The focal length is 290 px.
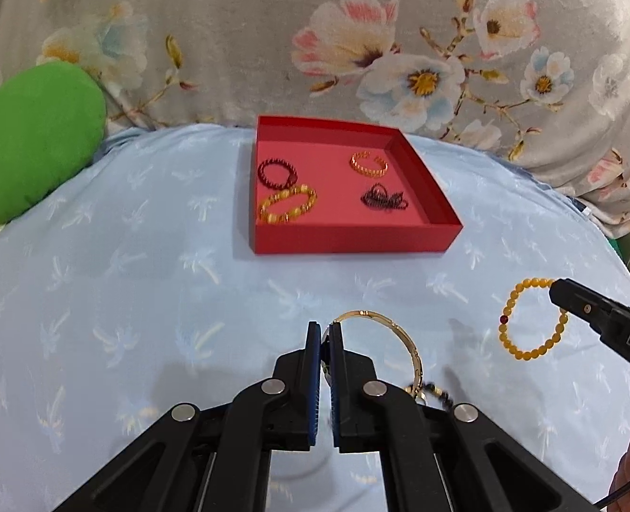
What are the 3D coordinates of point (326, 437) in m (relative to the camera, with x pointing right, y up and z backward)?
(0.008, -0.132, -0.184)

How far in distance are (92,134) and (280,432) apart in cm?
57.0

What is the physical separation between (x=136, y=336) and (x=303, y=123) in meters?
0.381

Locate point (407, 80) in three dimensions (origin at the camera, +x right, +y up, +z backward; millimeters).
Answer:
(177, 341, -474)

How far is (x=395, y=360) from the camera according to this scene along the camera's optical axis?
9.26 inches

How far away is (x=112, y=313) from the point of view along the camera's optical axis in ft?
0.719

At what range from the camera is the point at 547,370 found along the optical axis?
0.234 meters

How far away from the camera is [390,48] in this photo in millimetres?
418

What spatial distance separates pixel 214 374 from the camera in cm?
20.4

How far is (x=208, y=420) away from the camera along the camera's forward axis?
6.9cm

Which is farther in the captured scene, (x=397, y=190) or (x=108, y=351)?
(x=397, y=190)

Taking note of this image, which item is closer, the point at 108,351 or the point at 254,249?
the point at 108,351

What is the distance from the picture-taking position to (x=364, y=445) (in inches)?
2.54

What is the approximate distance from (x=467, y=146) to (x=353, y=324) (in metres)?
0.589

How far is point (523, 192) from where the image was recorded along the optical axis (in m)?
0.528

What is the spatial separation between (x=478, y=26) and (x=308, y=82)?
0.354 m

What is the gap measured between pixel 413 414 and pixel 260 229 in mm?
231

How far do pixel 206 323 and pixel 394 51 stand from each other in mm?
525

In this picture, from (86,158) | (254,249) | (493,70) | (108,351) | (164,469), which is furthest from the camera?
(493,70)

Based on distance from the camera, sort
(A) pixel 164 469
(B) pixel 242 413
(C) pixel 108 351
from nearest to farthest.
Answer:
(A) pixel 164 469, (B) pixel 242 413, (C) pixel 108 351

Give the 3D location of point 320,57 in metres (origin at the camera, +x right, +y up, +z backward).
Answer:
(0.007, 0.353, -0.435)

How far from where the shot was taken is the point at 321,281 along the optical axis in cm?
28.6

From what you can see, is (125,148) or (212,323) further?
(125,148)
